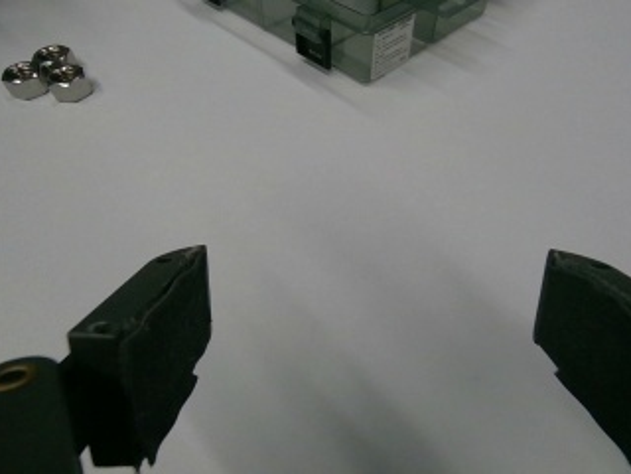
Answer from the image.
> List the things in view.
metal nuts, a green see-through plastic box, black gripper fingers, a white surface
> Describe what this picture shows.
Two black gripper fingers are open over a white surface, with a few shiny metal nuts at the upper left and part of a translucent green plastic case at the top.
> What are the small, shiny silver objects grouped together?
They are metal hex nuts.
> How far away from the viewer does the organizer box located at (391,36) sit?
approx. 24.0 cm
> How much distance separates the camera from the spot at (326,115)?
approx. 23.9 cm
